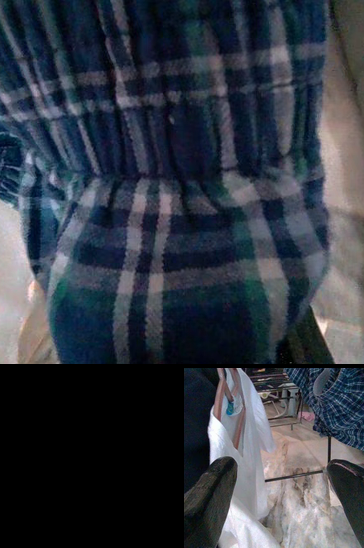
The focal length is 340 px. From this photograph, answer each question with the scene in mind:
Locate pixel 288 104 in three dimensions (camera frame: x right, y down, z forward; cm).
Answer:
(2.2, -1.6, 6.9)

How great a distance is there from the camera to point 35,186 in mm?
85

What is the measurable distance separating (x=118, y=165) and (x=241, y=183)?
26 mm

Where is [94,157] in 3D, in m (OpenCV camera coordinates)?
(-0.019, -0.005, 0.072)

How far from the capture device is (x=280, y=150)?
0.07 m

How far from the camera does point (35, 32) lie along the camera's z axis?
0.06 meters

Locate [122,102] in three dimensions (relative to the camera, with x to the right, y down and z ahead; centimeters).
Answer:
(-1.2, -1.6, 6.6)

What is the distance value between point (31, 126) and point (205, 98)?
0.04 m

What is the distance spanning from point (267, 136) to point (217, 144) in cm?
1.1

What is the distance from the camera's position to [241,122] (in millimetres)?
67

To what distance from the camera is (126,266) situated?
64 mm

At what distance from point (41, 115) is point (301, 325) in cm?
7.0

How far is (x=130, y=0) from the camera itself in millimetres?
60

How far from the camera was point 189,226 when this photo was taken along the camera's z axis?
6.6 centimetres

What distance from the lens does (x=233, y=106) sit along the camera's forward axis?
66 mm

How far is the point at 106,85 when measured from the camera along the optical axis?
66mm

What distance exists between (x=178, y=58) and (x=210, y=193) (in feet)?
0.09
